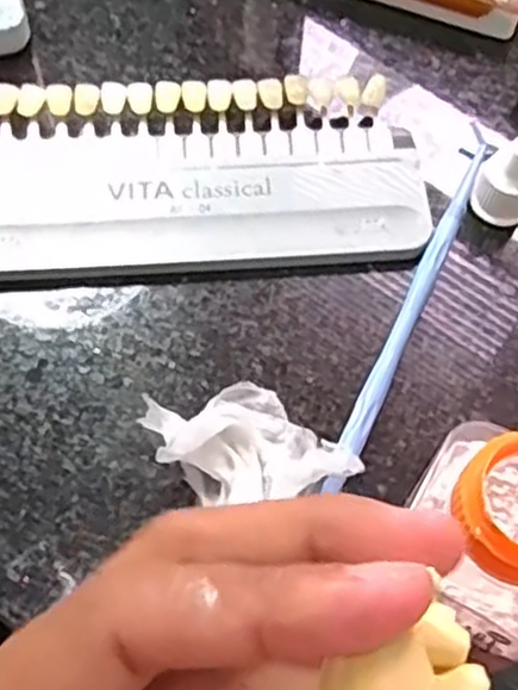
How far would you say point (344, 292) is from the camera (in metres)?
0.259

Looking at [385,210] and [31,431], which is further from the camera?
[385,210]

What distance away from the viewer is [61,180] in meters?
0.269

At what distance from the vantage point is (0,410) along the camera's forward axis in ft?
0.780

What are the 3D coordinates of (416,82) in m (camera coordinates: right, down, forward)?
(0.054, -0.089, 0.296)

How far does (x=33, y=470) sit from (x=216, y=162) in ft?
0.366

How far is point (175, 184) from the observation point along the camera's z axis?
268 mm

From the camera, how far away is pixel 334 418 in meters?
0.240

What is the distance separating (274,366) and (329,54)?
122 mm

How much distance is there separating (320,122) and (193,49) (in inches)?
2.20

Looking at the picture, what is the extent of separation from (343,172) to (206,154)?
0.044 m

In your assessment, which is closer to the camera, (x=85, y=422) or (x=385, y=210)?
(x=85, y=422)

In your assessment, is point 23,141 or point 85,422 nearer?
point 85,422

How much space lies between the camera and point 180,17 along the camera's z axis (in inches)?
12.20

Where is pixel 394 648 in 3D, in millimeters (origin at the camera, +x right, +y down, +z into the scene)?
(20, 44, 119)

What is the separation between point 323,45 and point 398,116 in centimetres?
4.0

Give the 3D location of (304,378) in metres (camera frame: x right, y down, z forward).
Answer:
(0.013, 0.010, 0.245)

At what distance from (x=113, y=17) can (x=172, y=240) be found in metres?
0.098

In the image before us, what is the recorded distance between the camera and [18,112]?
0.908 ft

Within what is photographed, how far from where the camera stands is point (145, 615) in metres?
0.118

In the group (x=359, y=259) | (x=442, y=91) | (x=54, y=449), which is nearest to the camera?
(x=54, y=449)

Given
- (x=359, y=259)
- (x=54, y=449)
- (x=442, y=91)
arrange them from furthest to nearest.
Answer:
(x=442, y=91) → (x=359, y=259) → (x=54, y=449)

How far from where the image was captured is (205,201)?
265mm
